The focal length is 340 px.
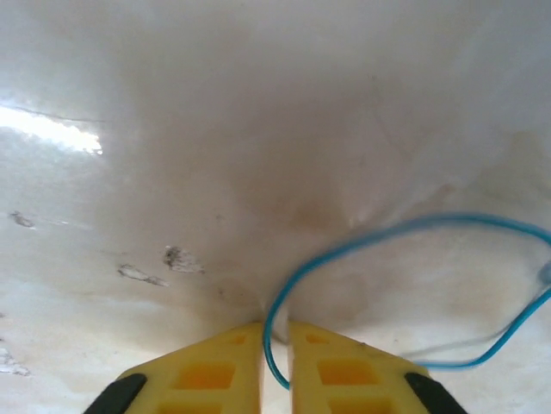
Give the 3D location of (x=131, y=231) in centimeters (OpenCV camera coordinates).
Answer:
(-2.9, 0.4, 6.9)

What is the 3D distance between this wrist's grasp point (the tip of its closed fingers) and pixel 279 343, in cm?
0.3

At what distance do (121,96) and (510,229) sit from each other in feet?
0.300

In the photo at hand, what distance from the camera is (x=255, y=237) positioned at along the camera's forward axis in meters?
0.074

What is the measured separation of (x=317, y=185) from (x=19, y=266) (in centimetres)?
6.4

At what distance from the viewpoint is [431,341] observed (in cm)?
10.5

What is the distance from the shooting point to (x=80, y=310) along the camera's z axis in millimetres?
78

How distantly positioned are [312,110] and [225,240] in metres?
0.032

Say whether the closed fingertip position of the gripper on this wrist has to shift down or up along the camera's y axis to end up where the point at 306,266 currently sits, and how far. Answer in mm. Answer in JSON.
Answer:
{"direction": "up", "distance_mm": 22}

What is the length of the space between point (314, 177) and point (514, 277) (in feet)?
0.227

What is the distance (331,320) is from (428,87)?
62 mm

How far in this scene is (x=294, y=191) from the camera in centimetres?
6.9

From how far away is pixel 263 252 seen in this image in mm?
76

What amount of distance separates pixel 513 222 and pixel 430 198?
0.026m

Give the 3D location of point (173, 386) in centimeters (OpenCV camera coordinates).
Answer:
(-1.9, 3.2, 6.2)

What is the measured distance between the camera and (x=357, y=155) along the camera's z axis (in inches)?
2.62

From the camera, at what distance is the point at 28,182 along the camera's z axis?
6.0 centimetres

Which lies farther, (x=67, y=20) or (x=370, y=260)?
(x=370, y=260)

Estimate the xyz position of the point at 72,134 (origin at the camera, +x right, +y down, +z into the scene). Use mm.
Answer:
(-35, -13, 57)

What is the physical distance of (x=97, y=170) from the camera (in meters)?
0.061

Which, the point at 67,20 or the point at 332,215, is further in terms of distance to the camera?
the point at 332,215

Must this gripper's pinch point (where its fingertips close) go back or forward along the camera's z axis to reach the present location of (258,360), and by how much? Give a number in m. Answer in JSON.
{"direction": "back", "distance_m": 0.021}

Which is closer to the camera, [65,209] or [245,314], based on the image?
[65,209]

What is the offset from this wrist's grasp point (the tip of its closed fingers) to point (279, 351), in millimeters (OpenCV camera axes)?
(0, 5, 4)

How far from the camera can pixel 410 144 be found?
67 mm
